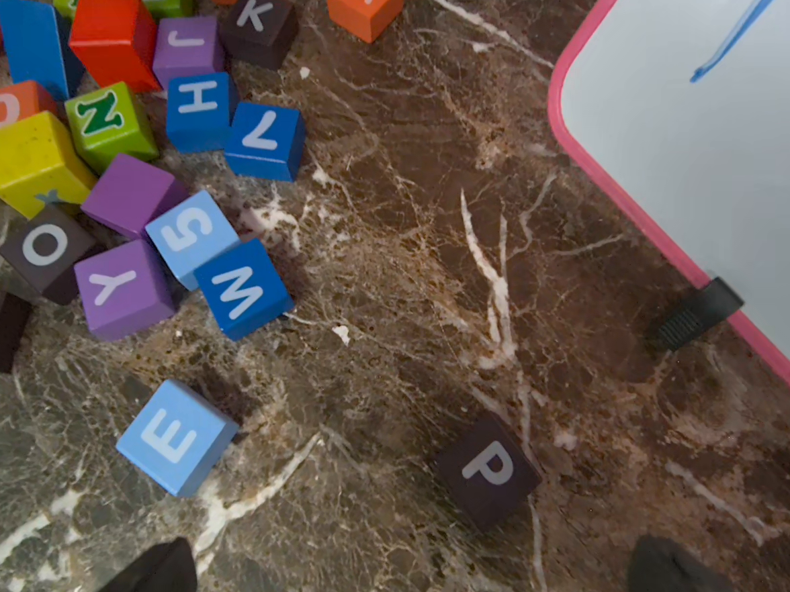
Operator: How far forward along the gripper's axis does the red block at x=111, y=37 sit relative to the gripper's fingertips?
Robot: 174 mm from the fingertips.
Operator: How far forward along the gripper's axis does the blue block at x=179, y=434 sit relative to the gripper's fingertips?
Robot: 68 mm from the fingertips.
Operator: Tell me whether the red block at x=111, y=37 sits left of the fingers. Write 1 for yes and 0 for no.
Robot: 1
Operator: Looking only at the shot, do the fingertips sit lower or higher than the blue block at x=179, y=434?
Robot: In the shot, the fingertips appear lower than the blue block at x=179, y=434.
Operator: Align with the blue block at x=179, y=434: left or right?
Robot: Should be left.
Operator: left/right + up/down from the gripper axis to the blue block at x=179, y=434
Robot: The gripper should go 84 mm left and 26 mm down.
